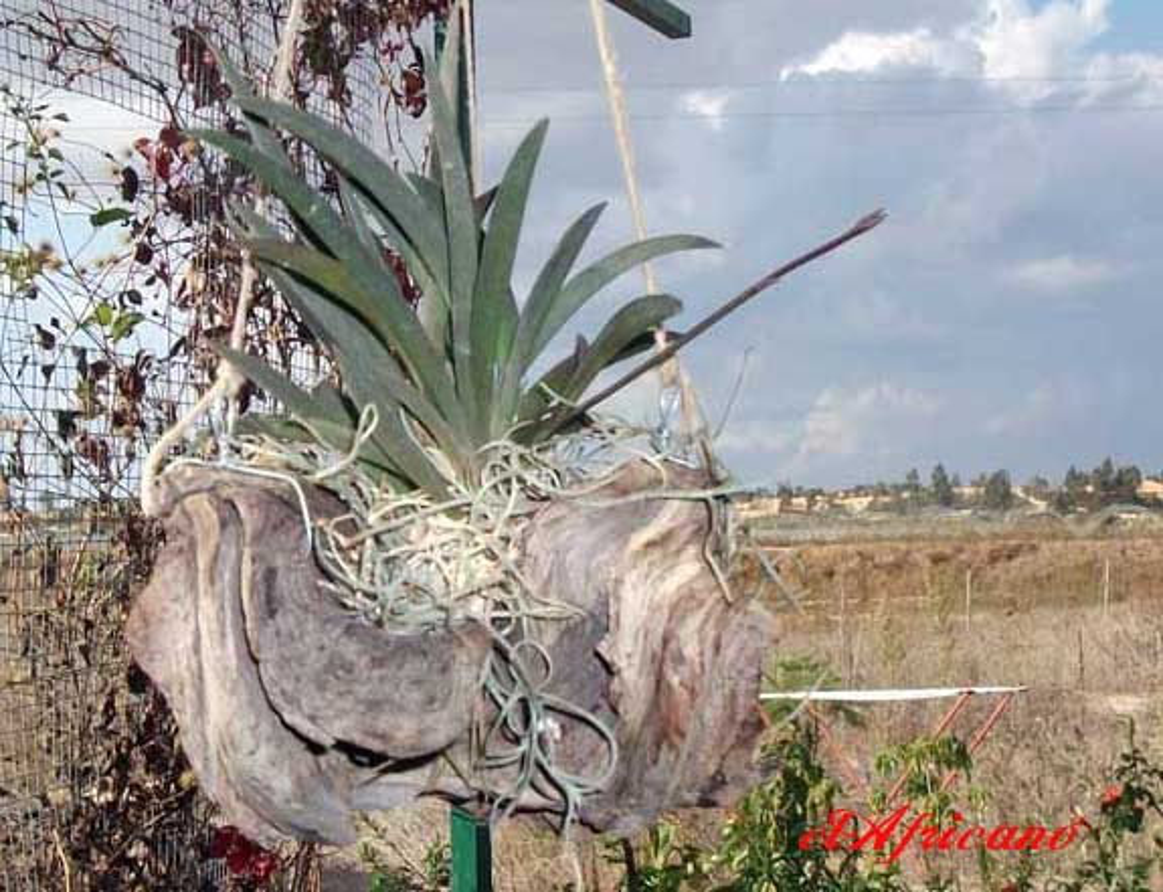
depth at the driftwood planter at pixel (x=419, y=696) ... 1.53 m
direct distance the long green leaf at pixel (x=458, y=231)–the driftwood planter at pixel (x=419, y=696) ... 0.36 m
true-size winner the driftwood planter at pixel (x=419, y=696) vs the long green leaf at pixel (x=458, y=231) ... the driftwood planter
